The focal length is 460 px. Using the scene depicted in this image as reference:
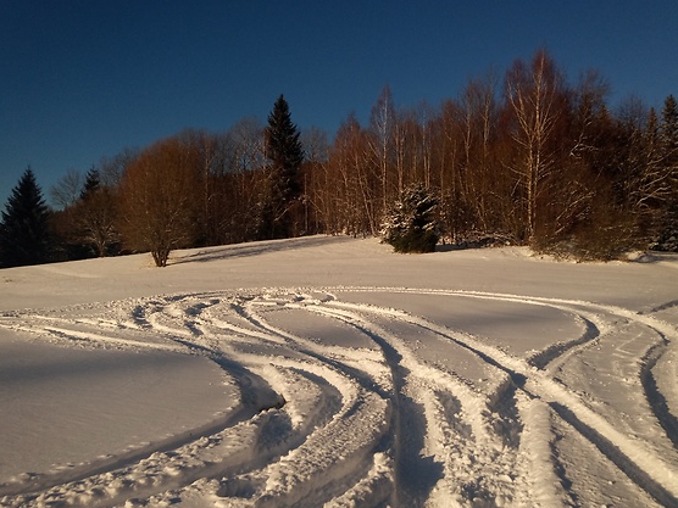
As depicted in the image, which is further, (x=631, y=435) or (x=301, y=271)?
(x=301, y=271)

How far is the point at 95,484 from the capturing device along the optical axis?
298 centimetres

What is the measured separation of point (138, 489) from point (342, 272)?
47.3ft

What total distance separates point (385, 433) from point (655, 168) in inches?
1136

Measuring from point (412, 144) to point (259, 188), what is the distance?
566 inches

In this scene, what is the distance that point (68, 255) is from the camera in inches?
1627

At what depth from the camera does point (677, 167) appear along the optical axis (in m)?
26.0

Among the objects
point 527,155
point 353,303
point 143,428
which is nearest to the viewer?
point 143,428

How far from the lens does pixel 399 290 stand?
12597 mm

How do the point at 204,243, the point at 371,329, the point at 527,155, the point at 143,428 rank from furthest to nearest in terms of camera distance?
1. the point at 204,243
2. the point at 527,155
3. the point at 371,329
4. the point at 143,428

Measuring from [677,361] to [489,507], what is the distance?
184 inches

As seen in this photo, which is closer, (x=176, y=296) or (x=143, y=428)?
(x=143, y=428)

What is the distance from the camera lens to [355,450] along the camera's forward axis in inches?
135

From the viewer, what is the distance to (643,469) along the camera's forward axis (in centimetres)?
318

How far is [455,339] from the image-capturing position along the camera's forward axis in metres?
7.07

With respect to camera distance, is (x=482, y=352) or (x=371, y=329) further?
(x=371, y=329)

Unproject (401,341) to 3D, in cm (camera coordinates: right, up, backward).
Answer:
(95, -133, -696)

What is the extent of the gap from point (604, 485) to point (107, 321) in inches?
330

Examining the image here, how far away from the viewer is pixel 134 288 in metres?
14.5

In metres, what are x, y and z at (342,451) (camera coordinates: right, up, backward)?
(0.02, -1.47, -3.41)

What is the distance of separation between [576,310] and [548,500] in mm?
7644

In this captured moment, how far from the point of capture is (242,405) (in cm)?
450

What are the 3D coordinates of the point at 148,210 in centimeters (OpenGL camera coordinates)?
(-930, 214, -2286)
